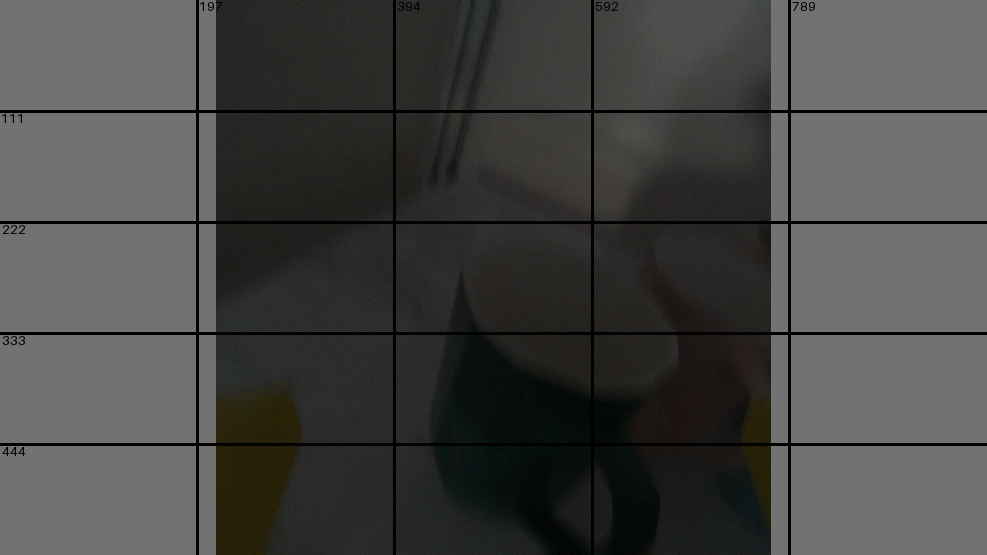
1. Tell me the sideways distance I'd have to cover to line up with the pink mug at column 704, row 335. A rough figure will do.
Right 81 mm.
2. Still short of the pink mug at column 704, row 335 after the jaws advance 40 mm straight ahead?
Yes.
